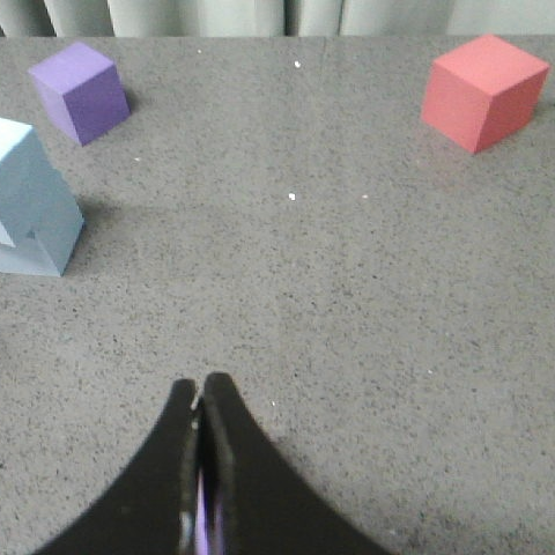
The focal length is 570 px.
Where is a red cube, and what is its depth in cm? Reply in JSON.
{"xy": [481, 90], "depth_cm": 43.3}
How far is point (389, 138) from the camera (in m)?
0.498
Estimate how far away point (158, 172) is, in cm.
51.0
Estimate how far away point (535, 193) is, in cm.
44.1
